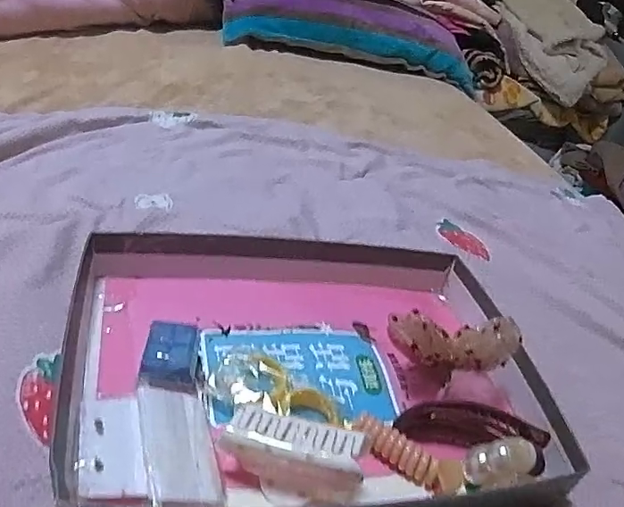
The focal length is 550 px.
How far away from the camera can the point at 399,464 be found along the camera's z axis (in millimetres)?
299

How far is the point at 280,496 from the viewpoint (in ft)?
0.870

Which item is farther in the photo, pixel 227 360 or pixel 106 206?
pixel 106 206

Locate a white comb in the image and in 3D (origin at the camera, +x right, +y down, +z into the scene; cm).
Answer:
[299, 435], at (-0.5, 9.0, 26.3)

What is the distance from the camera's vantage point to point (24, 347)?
12.09 inches

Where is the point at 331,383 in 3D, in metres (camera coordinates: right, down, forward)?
(0.013, 0.083, 0.349)

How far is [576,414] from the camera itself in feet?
1.256

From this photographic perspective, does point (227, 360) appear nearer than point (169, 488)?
No

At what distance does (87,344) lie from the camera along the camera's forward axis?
0.330 m

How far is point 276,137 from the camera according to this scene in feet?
2.211

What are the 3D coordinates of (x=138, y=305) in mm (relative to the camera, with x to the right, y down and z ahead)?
(-122, 35, 375)

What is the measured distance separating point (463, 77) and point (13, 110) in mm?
1056

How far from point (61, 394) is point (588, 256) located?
2.023ft

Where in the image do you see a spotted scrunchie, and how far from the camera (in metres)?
(455, 343), 0.347 metres

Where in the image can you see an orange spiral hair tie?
[402, 452]

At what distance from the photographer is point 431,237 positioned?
551mm

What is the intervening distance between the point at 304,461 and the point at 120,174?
14.31 inches

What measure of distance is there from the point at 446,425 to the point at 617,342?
0.277m

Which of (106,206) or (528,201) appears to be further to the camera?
(528,201)

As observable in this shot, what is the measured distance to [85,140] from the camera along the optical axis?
563mm

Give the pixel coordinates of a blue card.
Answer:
(299,371)
